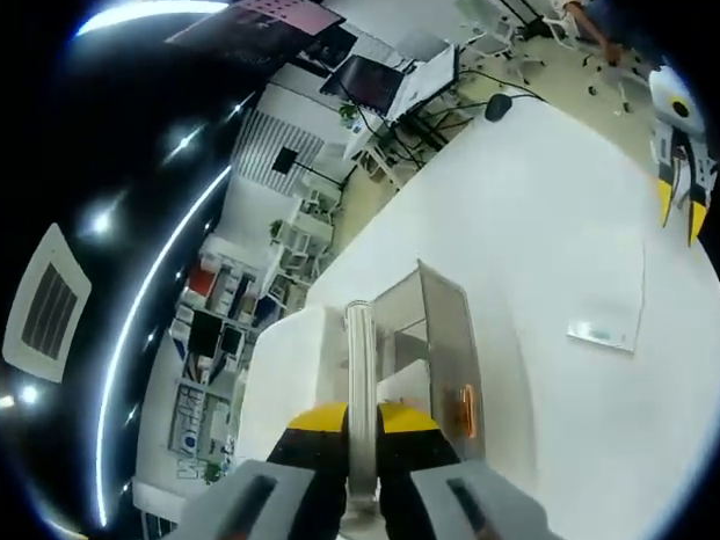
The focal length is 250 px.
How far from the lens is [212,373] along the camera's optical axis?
12.282ft

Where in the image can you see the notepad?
[606, 307]

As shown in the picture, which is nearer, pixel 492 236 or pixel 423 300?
pixel 423 300

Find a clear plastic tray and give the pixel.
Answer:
(452,356)

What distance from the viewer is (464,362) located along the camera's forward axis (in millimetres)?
149

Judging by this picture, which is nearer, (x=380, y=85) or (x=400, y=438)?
(x=400, y=438)

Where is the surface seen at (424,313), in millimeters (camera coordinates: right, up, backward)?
(42, -28, -154)

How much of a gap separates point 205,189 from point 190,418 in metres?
4.320

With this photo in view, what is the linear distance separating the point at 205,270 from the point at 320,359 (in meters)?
5.626

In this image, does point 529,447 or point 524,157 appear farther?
point 524,157

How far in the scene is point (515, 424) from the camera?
0.204 meters

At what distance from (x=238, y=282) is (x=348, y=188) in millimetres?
3128

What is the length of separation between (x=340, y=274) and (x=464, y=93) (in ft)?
8.650

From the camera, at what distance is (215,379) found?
3719 mm

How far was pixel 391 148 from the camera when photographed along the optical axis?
7.636ft

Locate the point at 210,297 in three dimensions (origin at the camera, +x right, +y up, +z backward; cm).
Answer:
(-320.1, -52.9, -452.3)

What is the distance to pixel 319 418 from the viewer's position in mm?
82

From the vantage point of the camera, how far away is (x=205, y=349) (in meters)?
2.388

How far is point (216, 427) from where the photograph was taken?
242.3 cm
